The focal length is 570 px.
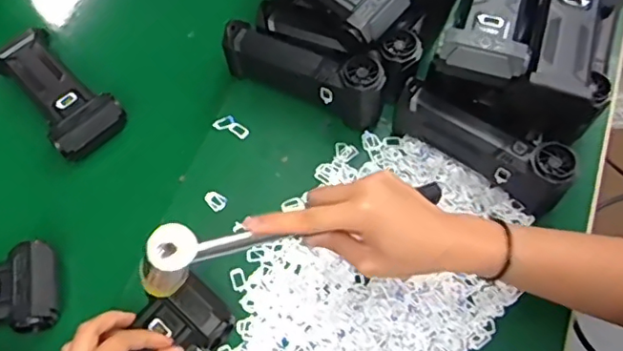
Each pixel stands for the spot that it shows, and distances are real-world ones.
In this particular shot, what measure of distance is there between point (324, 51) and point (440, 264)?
0.759 feet

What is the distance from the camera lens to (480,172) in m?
0.507

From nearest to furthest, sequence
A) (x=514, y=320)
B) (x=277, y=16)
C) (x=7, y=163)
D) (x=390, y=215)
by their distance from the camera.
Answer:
(x=390, y=215)
(x=514, y=320)
(x=277, y=16)
(x=7, y=163)

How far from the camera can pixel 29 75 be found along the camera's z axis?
0.557m

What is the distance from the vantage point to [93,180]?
777 mm

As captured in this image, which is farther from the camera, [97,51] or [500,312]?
[97,51]

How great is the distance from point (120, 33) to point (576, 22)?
22.27 inches

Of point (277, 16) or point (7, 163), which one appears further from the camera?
point (7, 163)

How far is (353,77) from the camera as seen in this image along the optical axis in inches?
19.47

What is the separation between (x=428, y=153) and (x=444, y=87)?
6.5 centimetres

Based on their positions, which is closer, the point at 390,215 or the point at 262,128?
the point at 390,215

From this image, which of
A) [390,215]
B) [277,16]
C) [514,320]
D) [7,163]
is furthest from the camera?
[7,163]

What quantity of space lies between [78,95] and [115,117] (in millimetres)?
44

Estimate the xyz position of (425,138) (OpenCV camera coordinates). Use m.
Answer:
(0.103, -0.034, 0.521)

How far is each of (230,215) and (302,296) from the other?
0.098 meters

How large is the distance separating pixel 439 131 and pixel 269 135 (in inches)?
6.36

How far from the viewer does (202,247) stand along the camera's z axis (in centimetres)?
36.2

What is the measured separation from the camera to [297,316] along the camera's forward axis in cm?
46.9

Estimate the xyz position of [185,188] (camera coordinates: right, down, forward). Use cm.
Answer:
(-11.8, 1.2, 52.6)

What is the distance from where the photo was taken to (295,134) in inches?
21.68

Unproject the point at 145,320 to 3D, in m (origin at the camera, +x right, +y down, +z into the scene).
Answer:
(-0.129, 0.113, 0.440)

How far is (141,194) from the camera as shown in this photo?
0.799 meters

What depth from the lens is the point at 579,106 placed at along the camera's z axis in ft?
1.458
